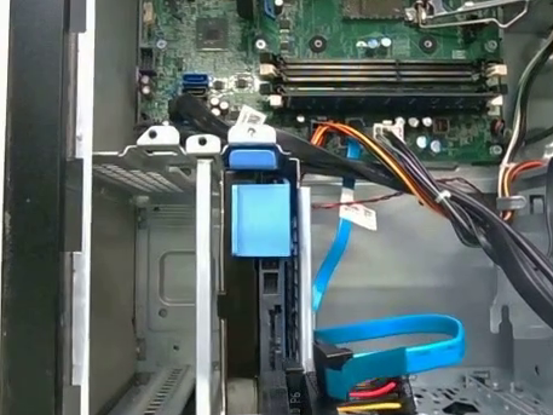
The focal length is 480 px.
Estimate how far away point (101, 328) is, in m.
0.243
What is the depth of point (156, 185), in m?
0.282
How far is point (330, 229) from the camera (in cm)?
32.1
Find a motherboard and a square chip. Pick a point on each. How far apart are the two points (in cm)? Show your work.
Motherboard: pixel (286, 16), depth ≈ 32.5 cm
Square chip: pixel (211, 28), depth ≈ 32.3 cm
Difference across the image ≈ 5.2 cm
Depth difference = 32.5 − 32.3 = 0.2 cm
Total distance = √(difference across the image² + depth difference²) = √(5.2² + 0.2²) = 5.2 cm
